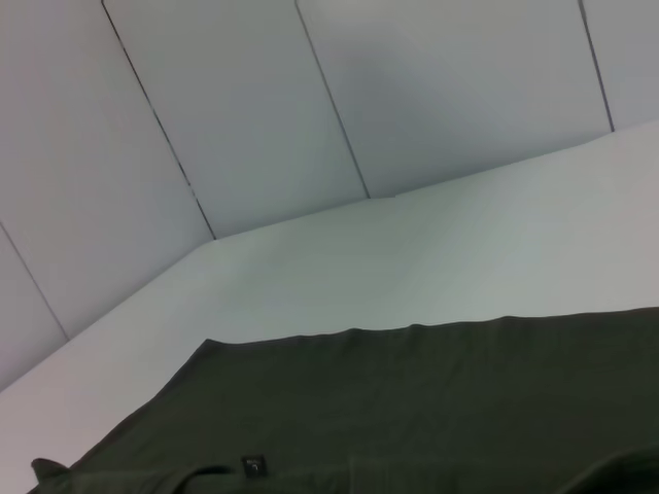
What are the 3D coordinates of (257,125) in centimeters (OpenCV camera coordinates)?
(-14.0, -22.5, 112.9)

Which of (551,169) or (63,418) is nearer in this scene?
(63,418)

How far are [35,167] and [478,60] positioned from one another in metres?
0.716

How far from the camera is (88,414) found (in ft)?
2.266

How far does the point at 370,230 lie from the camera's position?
93.2 cm

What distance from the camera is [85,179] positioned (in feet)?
3.592

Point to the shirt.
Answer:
[412, 413]

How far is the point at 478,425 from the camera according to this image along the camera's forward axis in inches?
16.03

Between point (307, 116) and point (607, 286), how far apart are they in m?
0.676

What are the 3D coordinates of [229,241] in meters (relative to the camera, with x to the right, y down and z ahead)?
(-0.211, -0.015, 1.240)

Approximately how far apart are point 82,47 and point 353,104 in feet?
1.657

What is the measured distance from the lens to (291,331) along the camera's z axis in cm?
68.1

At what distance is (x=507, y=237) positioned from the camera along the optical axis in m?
0.693

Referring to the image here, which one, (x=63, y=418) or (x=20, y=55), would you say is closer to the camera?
(x=63, y=418)

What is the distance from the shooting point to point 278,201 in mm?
1192

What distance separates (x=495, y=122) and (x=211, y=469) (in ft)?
2.243

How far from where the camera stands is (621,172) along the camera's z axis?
0.747m
